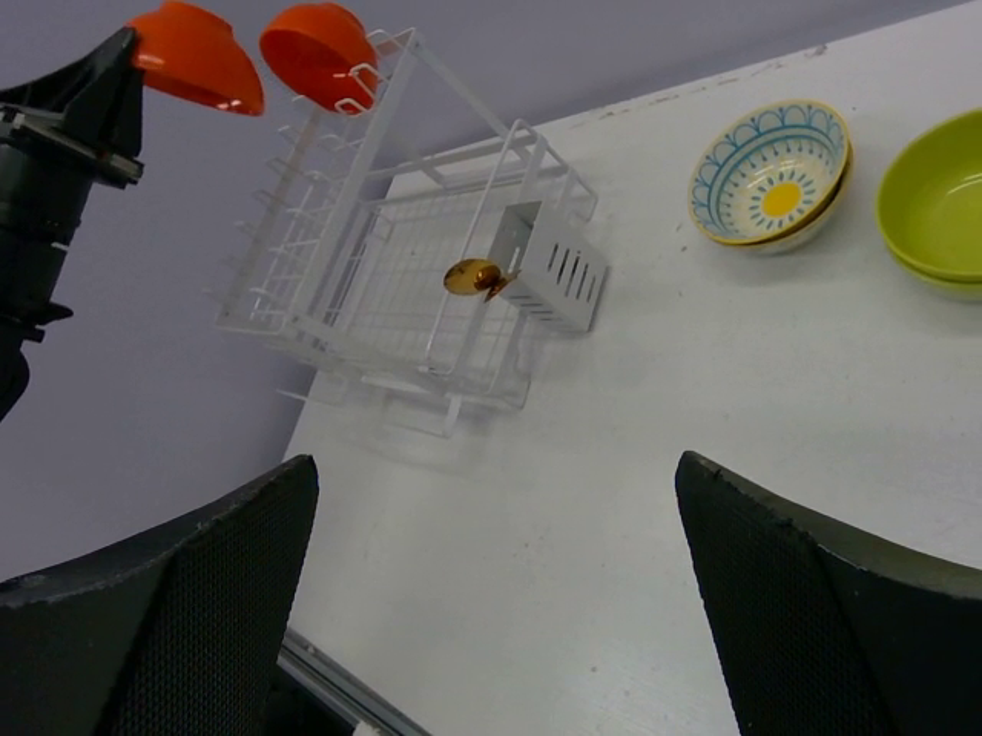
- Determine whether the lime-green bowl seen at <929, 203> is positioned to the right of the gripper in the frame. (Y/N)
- Y.
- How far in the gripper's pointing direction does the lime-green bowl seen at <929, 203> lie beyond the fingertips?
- 262 millimetres.
